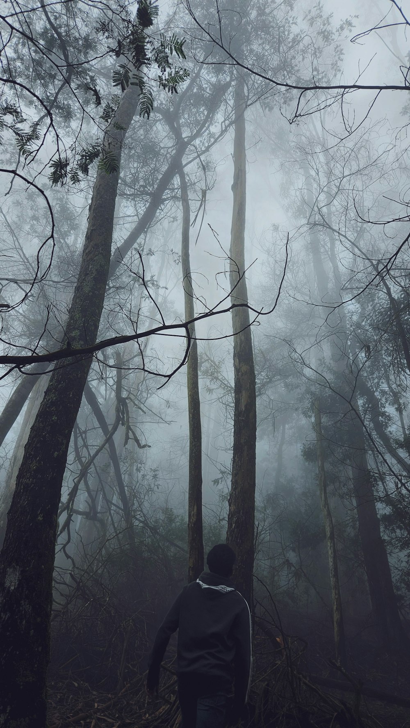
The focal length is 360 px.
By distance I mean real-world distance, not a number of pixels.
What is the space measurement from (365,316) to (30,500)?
9656 mm

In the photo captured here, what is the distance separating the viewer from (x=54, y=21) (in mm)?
5855

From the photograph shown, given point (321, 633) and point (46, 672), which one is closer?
point (46, 672)

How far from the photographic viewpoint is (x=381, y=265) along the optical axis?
10.2 m

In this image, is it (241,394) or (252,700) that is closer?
(252,700)

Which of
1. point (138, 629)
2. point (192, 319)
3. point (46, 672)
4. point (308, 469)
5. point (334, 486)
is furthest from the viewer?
point (308, 469)

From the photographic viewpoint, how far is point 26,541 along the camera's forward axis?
2875 millimetres

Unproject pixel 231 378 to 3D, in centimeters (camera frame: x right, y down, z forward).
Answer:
(171, 94, 2345)

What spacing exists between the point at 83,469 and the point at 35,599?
528 cm

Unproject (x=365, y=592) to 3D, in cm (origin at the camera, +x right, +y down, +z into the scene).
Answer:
(462, 658, 1046)

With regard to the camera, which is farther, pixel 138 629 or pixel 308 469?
pixel 308 469

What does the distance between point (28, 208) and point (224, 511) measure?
53.7 ft

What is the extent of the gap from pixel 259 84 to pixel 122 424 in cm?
930

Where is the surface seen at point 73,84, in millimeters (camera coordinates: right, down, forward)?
(-2996, -6360, 8258)

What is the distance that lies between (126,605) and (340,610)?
4.01 m

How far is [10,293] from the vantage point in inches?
698

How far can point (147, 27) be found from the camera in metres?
2.45

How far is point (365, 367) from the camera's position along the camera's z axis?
36.6 ft

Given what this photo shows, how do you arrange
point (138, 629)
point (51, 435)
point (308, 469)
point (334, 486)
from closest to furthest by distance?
point (51, 435)
point (138, 629)
point (334, 486)
point (308, 469)

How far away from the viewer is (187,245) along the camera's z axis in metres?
7.57

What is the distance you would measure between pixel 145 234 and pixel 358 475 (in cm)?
896

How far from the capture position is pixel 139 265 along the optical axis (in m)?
14.0

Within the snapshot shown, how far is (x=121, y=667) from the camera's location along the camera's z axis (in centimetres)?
479
